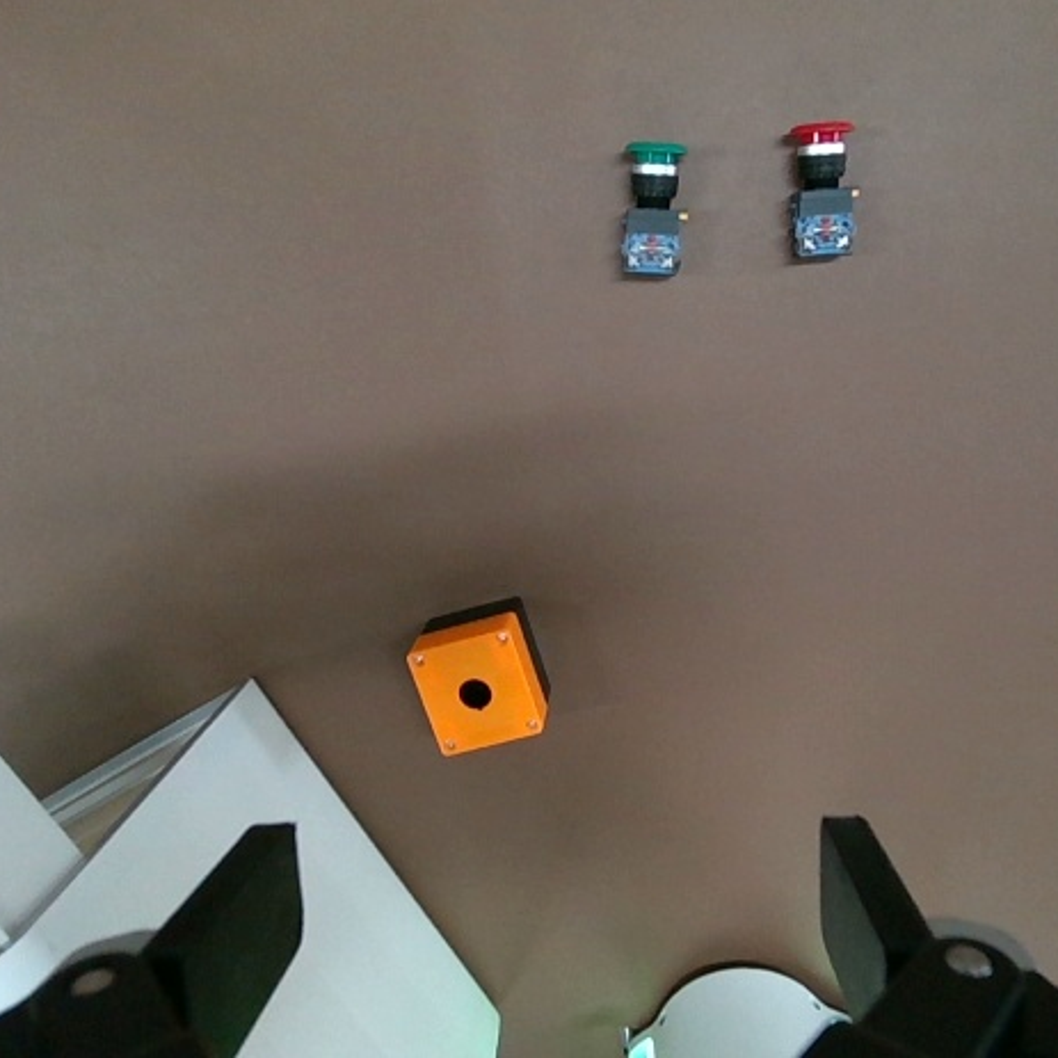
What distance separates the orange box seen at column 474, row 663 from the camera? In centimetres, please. The estimated depth of the orange box seen at column 474, row 663 from the camera is 58.4 centimetres.
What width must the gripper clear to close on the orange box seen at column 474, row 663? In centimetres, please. The orange box seen at column 474, row 663 is roughly 8.4 centimetres across.
